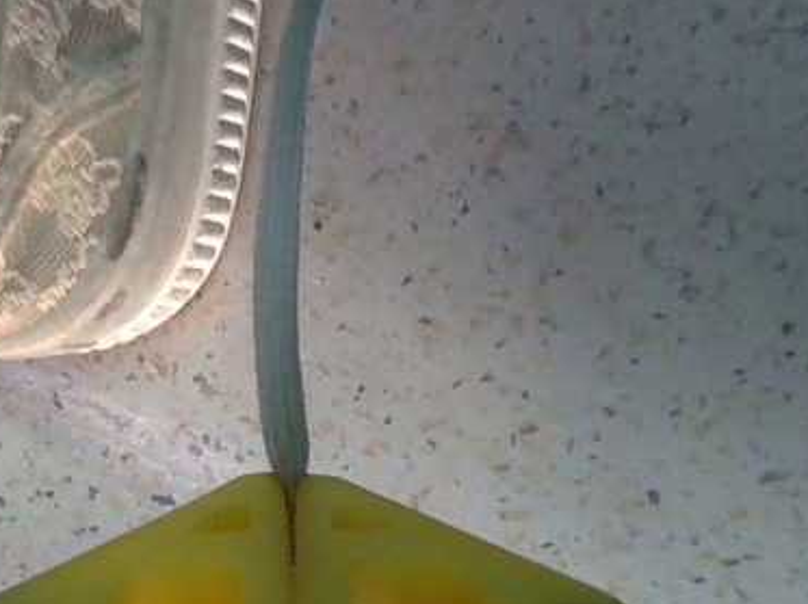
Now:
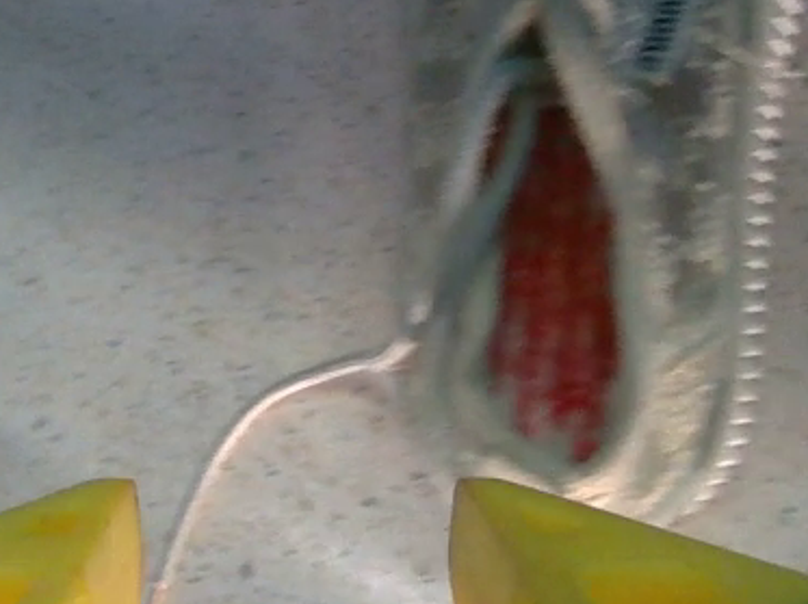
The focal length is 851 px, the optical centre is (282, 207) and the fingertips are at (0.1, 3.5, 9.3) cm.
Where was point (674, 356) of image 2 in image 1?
[63, 119]
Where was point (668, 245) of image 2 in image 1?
out of view
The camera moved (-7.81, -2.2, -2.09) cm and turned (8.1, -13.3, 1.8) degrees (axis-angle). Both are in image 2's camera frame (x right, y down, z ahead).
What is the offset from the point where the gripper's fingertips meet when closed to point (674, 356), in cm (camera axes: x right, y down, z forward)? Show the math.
Match in image 1: (63, 119)
Lens distortion: small
Without the rotation = (63, 119) rotated by (-8.1, 13.3, -1.8) degrees = (265, 245)
Disparity in x = 265 - 674 = -409 px
Pixels from centre = 265 - 282 = -17 px
Depth = (focal length * move right - pixels from centre * move ahead) / disparity = (851 * (-7.81) - (-17) * (-2.09)) / (-409) = (-6646.31 - 35.53) / (-409) = -6681.84 / (-409) = 16.3 cm
Right of the camera = (x - centre x) * depth / focal length = (674 - 282) * 16.3 / 851 = 7.5 cm
Down from the camera = (y - centre y) * depth / focal length = (356 - 207) * 16.3 / 851 = 2.9 cm
Offset = (right, down, depth) - fingertips = (7.5, 2.9, 16.3) - (0.1, 3.5, 9.3) = (7.4, -0.6, 7.0) cm
Between the fingers? no
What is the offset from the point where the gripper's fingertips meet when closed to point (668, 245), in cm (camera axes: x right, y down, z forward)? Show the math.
Match in image 1: out of view, so can't triangulate
Depth: about 16.1 cm
Right of the camera = (x - centre x) * depth / focal length = (668 - 282) * 16.1 / 851 = 7.3 cm
Down from the camera = (y - centre y) * depth / focal length = (245 - 207) * 16.1 / 851 = 0.7 cm
Offset = (right, down, depth) - fingertips = (7.3, 0.7, 16.1) - (0.1, 3.5, 9.3) = (7.2, -2.8, 6.8) cm
Between the fingers? no
